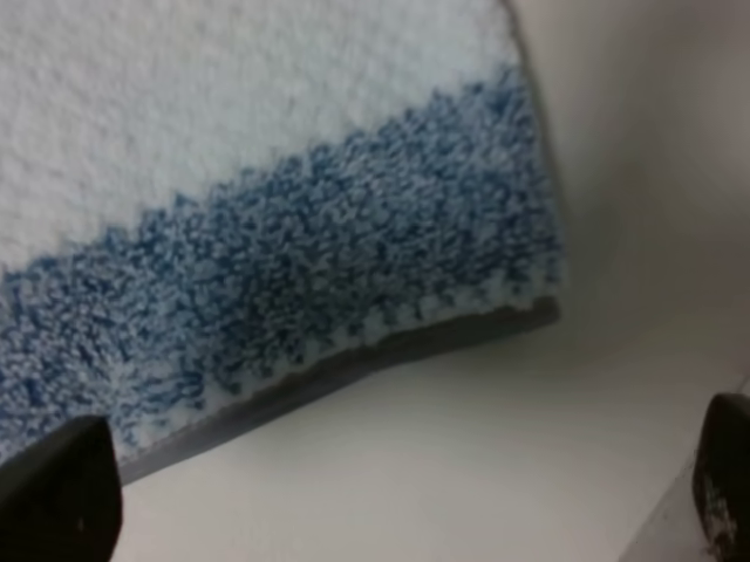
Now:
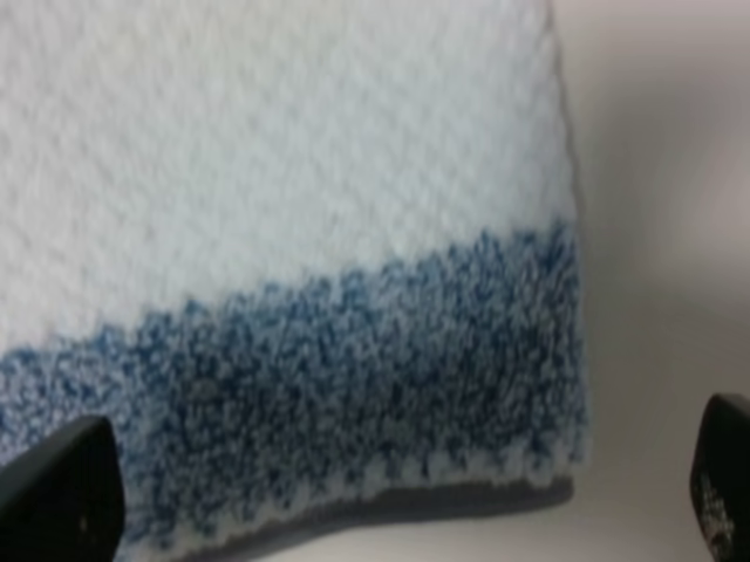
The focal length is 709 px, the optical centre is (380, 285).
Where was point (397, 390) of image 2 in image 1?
[381, 247]
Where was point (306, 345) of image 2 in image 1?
[287, 218]
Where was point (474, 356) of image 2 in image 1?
[445, 206]
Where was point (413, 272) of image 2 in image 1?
[374, 138]
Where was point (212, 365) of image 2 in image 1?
[208, 248]
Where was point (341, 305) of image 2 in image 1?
[313, 177]
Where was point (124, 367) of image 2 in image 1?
[133, 260]
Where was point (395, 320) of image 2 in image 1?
[366, 184]
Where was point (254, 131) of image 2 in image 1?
[205, 32]
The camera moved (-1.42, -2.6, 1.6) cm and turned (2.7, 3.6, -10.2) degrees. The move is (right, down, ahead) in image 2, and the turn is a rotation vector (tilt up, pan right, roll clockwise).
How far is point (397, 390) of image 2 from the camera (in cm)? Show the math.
In image 1: (381, 247)
Lens distortion: small
With the camera's turn undone = (381, 247) rotated by (-2.7, -3.6, 10.2) degrees = (340, 277)
Shift in y = 277 - 390 = -113 px
Pixels from centre = 277 - 285 = -8 px
Depth = (focal length * move down - pixels from centre * move ahead) / shift = (709 * (-2.6) - (-8) * 1.6) / (-113) = (-1843.4 - (-12.8)) / (-113) = -1830.6 / (-113) = 16.2 cm
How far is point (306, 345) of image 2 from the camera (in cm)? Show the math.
In image 1: (287, 218)
Lens distortion: small
With the camera's turn undone = (287, 218) rotated by (-2.7, -3.6, 10.2) degrees = (252, 231)
Shift in y = 231 - 345 = -114 px
Pixels from centre = 231 - 285 = -54 px
Depth = (focal length * move down - pixels from centre * move ahead) / shift = (709 * (-2.6) - (-54) * 1.6) / (-114) = (-1843.4 - (-86.4)) / (-114) = -1757 / (-114) = 15.4 cm
